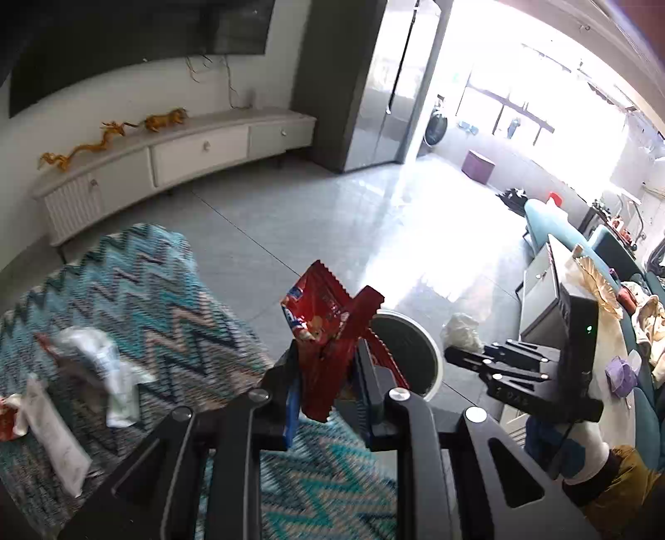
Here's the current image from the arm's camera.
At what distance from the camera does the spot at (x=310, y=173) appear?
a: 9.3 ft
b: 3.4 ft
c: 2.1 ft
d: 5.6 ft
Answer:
d: 5.6 ft
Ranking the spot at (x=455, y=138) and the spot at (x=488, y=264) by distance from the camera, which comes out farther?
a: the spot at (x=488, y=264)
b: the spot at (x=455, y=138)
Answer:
b: the spot at (x=455, y=138)
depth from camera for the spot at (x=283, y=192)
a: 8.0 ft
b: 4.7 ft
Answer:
b: 4.7 ft
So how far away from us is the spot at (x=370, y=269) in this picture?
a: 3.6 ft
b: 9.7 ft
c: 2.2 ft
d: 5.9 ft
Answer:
a: 3.6 ft
